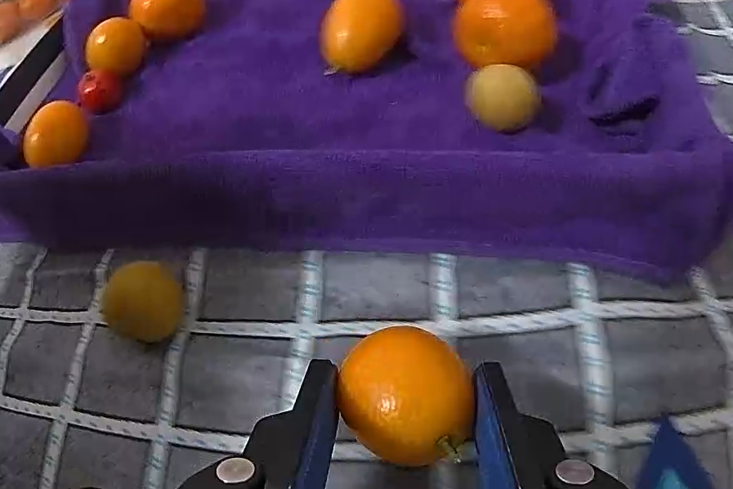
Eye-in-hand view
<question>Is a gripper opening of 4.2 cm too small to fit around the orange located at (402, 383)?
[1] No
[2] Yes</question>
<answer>[1]</answer>
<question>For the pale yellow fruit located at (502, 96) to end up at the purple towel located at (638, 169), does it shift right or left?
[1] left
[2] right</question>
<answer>[2]</answer>
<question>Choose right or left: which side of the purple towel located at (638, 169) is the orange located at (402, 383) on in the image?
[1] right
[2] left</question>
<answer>[2]</answer>
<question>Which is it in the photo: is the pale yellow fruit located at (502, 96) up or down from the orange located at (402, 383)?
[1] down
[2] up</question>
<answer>[2]</answer>
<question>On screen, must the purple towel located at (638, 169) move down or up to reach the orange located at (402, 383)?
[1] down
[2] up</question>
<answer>[1]</answer>
